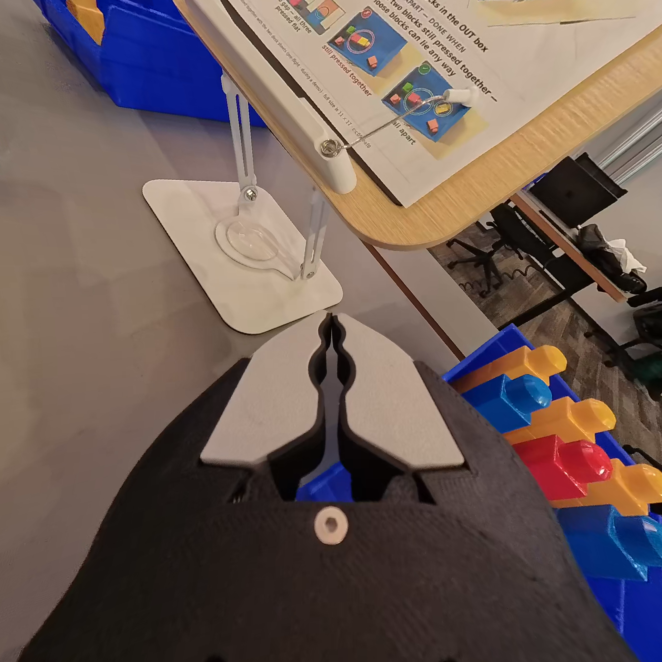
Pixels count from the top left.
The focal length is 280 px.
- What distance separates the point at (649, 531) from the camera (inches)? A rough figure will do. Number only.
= 7
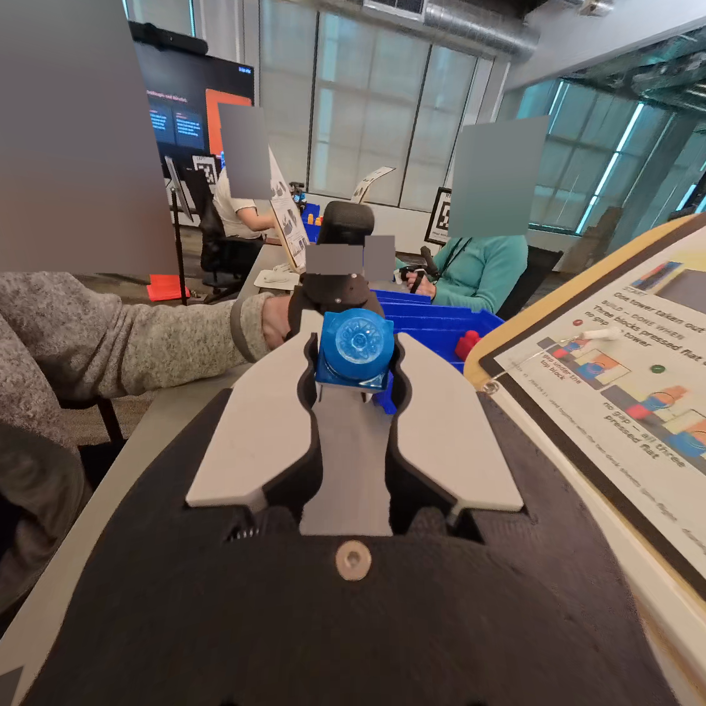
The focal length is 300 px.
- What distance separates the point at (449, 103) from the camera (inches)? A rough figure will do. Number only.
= 169
